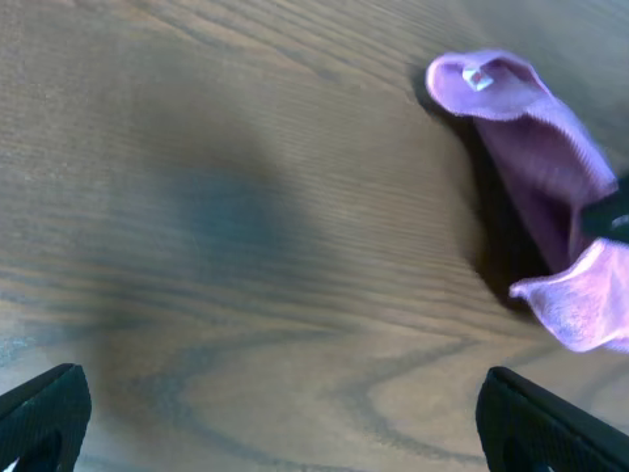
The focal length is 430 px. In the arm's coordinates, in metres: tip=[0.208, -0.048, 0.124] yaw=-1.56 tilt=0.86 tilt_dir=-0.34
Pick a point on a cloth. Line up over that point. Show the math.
Cloth: at (578, 300)
Going straight down, the gripper lands at: (176, 384)
Error right in the image ≈ 0.233 m
Error up in the image ≈ 0.051 m
Image right, in the arm's axes = (cos(yaw), sin(yaw)) = (cos(-1.56), sin(-1.56)) = (0.011, -1.000)
Image up, in the arm's axes = (-sin(yaw), cos(yaw)) = (1.000, 0.011)
Move = error right × image right + error up × image up = 0.233 × (0.011, -1.000) + 0.051 × (1.000, 0.011) = (0.054, -0.232) m
Target = tip + move = (0.208, -0.048) + (0.054, -0.232) = (0.262, -0.280) m
Length of the move = √(0.054² + (-0.232)²) = 0.238 m
Lined up already (within 0.02 m)? 0.238 ≥ 0.02, so no
